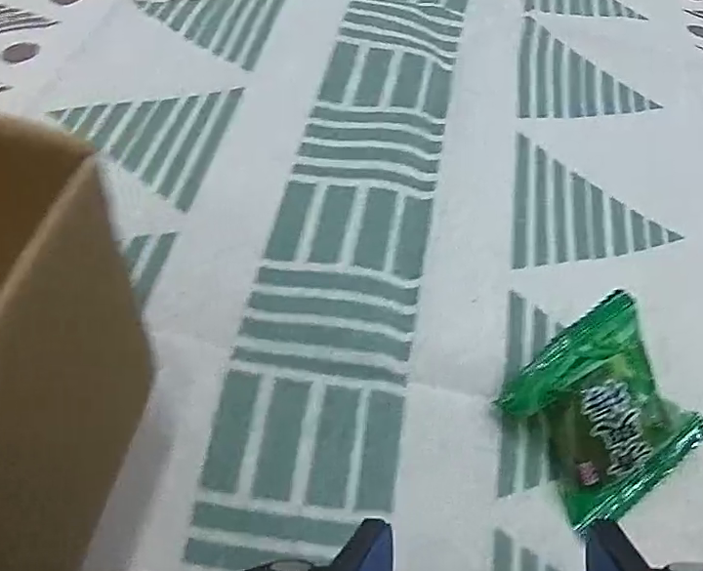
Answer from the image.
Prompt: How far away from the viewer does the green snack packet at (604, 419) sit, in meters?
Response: About 0.189 meters

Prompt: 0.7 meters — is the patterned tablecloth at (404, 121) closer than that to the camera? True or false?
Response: True

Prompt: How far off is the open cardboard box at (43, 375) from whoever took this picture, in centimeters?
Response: About 12.1 centimeters

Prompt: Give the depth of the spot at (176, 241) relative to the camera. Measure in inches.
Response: About 9.4 inches

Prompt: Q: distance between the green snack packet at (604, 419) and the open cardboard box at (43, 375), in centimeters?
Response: About 14.4 centimeters

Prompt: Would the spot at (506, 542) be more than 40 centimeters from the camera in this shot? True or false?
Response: False

